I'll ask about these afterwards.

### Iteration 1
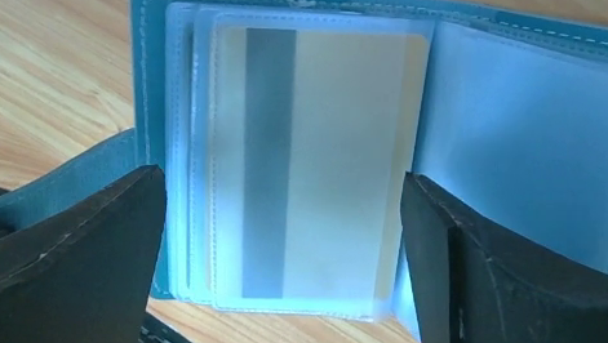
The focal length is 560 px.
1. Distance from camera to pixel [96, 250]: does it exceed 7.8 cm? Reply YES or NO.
YES
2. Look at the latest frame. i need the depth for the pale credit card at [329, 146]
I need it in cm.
Roughly 15 cm.

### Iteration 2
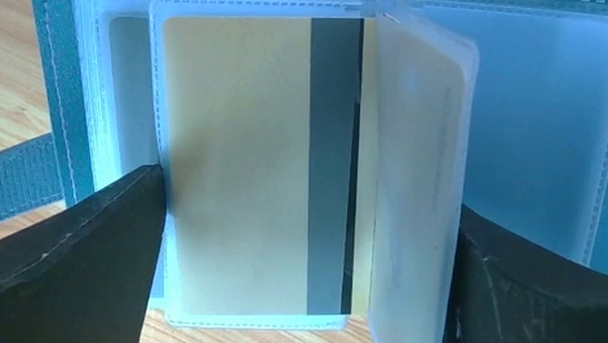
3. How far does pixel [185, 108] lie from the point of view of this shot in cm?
It's 13 cm away.
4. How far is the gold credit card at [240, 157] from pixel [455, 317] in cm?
Roughly 6 cm.

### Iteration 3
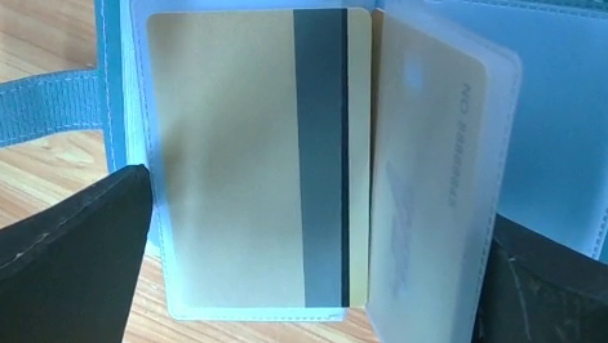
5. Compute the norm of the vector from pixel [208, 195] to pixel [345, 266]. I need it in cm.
Roughly 4 cm in a straight line.
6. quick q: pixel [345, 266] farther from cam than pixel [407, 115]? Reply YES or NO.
YES
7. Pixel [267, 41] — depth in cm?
12 cm from the camera.
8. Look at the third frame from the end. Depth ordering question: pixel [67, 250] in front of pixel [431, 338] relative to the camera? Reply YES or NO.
YES

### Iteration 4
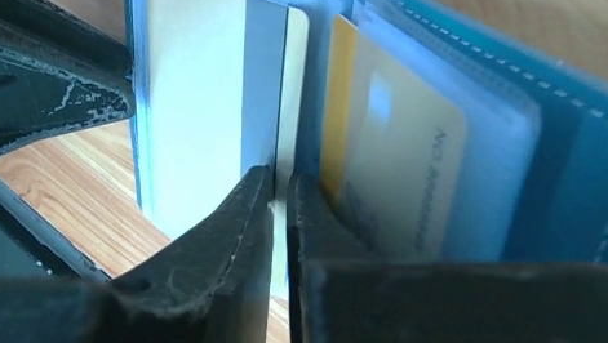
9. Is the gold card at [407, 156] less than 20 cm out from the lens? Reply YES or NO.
YES
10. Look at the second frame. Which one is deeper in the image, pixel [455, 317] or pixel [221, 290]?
Farther: pixel [221, 290]
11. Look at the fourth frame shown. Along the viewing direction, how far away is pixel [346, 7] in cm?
Depth: 12 cm.
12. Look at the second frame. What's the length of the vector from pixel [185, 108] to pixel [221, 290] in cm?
Somewhere around 5 cm.
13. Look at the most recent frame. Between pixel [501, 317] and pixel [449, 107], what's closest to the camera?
Looks like pixel [501, 317].
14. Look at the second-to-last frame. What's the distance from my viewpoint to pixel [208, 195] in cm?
That's 13 cm.
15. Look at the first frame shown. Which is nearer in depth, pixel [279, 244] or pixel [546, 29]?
Pixel [546, 29], it seems.
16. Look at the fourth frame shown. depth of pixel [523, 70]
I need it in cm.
10 cm or so.
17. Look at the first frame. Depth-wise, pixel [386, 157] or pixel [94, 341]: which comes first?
It's pixel [94, 341].
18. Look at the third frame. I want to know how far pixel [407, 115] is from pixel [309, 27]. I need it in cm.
They're about 3 cm apart.
